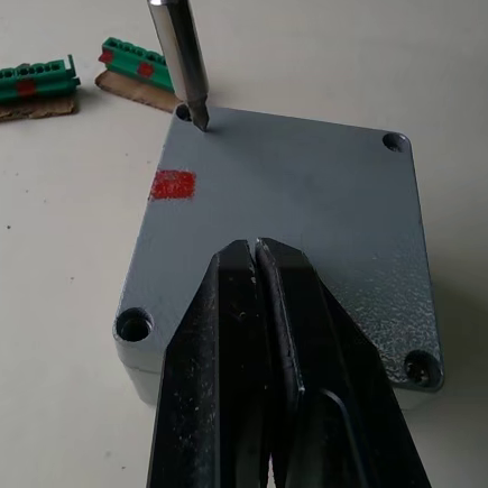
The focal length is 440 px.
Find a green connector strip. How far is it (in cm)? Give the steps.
Pixel: (125, 58)
Opposite edges: (134, 78), (144, 49)
Size in the image = √((144 − 134)² + (78 − 49)²) = 31 px
Physical size ≈ 1.5 cm
Distance = focal length × physical size ÷ size in the image = 440 × 1.5 ÷ 31 = 21.3 cm
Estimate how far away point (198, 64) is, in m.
0.108
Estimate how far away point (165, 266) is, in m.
0.108
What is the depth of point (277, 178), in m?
0.123
